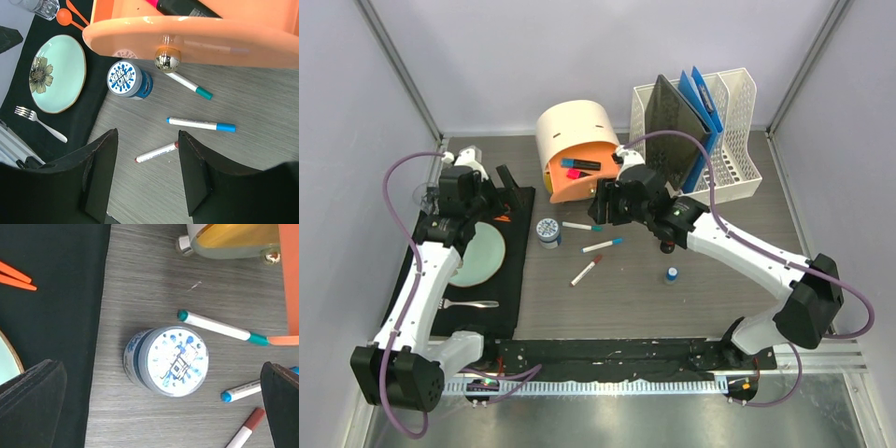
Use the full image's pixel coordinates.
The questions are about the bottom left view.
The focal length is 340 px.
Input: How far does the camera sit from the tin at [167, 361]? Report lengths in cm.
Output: ~30.4cm
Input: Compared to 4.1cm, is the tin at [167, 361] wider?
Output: Yes
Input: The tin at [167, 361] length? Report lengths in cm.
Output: ~8.6cm
